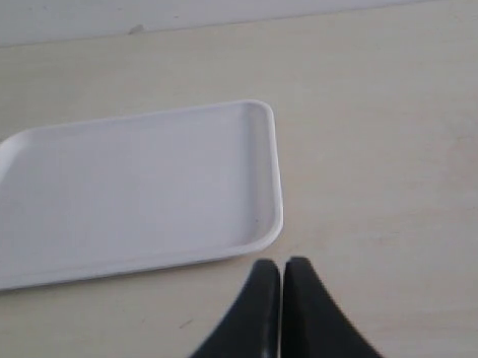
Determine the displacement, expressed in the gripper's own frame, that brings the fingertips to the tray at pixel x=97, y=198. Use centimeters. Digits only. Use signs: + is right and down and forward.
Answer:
-14.8, 9.7, 27.1
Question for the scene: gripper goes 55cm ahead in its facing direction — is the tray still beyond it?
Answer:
No
